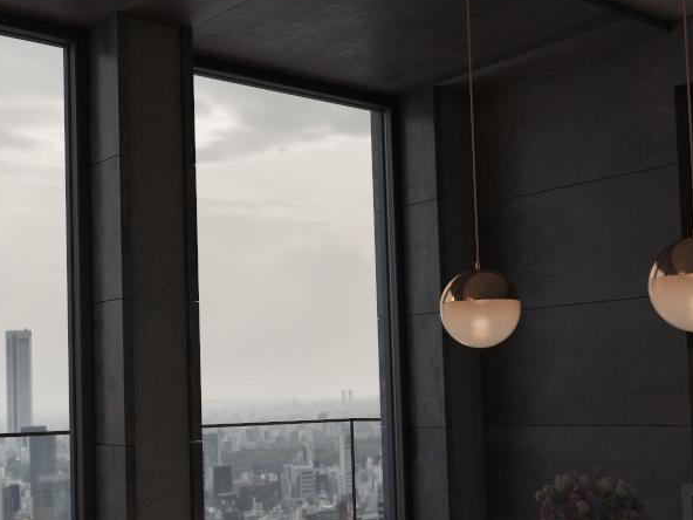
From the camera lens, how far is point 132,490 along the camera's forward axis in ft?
13.4

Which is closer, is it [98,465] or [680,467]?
[98,465]

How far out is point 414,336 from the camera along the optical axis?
558 cm

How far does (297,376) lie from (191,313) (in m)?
0.93

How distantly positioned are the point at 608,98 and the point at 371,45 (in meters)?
1.20

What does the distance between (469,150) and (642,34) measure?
1.14 metres

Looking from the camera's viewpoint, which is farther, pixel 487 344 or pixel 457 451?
pixel 457 451

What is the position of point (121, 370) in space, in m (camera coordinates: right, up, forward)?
(-0.92, -0.45, 4.15)

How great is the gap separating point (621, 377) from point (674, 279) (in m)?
2.55

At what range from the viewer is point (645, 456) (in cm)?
491

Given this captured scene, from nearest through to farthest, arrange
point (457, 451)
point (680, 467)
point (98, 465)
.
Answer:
point (98, 465) → point (680, 467) → point (457, 451)

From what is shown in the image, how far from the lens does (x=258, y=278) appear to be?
5.04 meters

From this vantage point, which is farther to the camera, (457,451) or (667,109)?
(457,451)

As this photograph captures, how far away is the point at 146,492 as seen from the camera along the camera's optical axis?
4165mm

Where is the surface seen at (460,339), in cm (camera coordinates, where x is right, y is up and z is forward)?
(34, -24, 313)

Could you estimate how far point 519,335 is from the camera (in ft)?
18.0

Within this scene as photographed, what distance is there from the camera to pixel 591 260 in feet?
17.1

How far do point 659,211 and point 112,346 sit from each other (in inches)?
102

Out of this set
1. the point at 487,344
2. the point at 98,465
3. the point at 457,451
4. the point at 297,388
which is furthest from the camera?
the point at 457,451

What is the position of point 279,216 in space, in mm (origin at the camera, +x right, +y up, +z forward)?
(-337, 218, 5179)

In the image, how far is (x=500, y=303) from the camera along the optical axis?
121 inches

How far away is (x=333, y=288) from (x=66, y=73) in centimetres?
174

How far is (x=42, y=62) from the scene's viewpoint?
4.39 m
